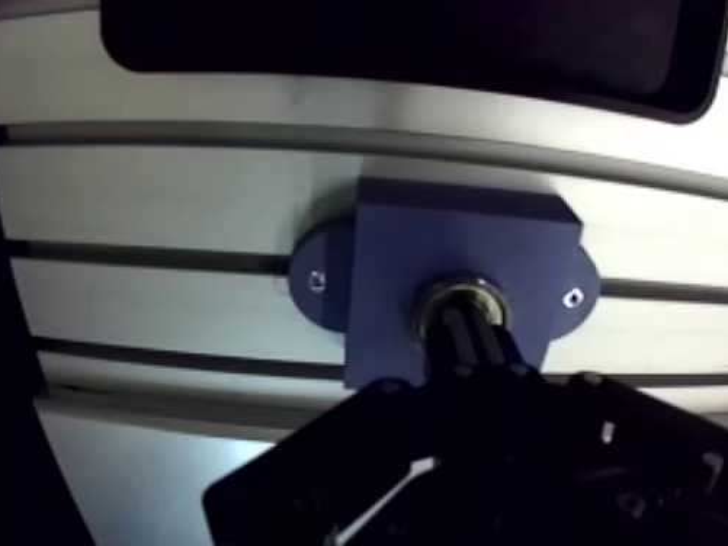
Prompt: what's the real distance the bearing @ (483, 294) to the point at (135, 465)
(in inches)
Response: Roughly 7.5 in in a straight line.

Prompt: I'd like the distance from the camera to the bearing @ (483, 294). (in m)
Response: About 0.179 m.

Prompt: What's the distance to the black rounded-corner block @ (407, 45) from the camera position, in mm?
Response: Approximately 154 mm.

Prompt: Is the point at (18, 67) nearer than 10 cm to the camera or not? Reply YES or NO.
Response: NO

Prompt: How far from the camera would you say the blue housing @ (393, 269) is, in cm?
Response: 18.3 cm, roughly.

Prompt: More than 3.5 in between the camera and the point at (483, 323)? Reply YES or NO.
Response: YES

